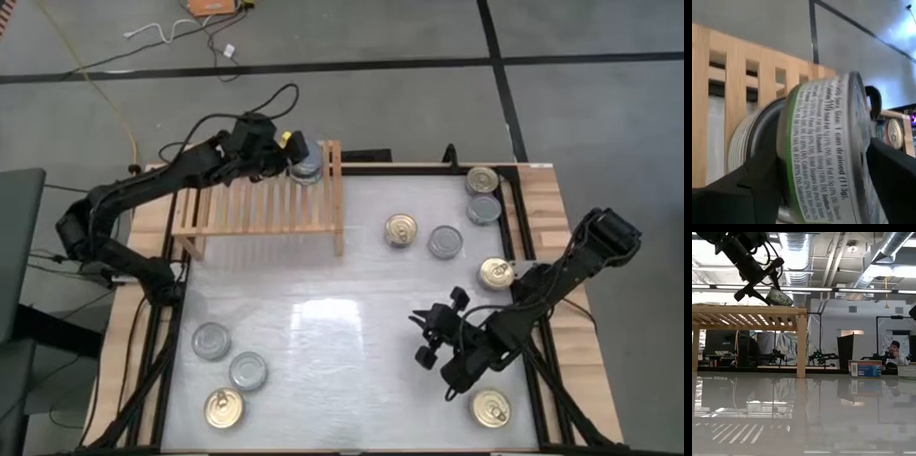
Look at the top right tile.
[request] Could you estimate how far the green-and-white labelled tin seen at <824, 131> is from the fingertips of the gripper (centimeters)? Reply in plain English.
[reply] Right now, the green-and-white labelled tin seen at <824, 131> is 3.2 cm from the gripper tips.
